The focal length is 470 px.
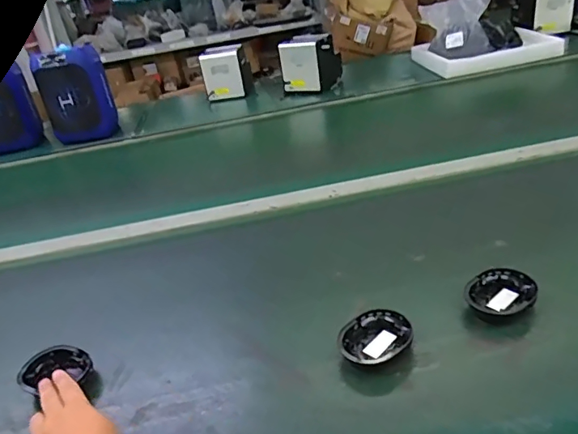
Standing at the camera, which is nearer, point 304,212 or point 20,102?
point 304,212

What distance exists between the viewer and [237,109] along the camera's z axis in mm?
1500

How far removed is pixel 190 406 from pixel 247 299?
18.4cm

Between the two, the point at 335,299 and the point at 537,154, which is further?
the point at 537,154

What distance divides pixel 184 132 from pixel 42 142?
44.1 cm

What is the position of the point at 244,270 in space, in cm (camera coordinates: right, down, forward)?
(-6.9, 8.4, 73.9)

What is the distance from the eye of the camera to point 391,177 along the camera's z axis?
885 mm

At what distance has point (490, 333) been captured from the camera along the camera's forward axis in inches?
21.91

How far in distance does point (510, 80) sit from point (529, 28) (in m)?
0.25

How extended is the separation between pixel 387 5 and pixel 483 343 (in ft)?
7.85

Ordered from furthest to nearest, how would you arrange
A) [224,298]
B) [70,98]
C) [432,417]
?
[70,98] > [224,298] > [432,417]

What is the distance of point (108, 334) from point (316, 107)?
90.3cm

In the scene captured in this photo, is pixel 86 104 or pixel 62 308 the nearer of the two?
pixel 62 308

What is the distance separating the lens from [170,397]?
0.54m

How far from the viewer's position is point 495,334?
554 mm

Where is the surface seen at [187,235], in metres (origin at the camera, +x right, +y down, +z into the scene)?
(-0.183, 0.033, 0.857)

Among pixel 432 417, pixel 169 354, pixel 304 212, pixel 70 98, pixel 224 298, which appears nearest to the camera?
pixel 432 417

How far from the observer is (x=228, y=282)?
71.5 cm

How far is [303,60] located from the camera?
1341 mm

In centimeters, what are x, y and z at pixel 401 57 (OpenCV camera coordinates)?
(40.1, -56.5, 168.6)

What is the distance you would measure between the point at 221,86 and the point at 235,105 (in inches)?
2.89

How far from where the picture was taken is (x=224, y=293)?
69.3cm

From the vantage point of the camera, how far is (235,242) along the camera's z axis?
0.80m
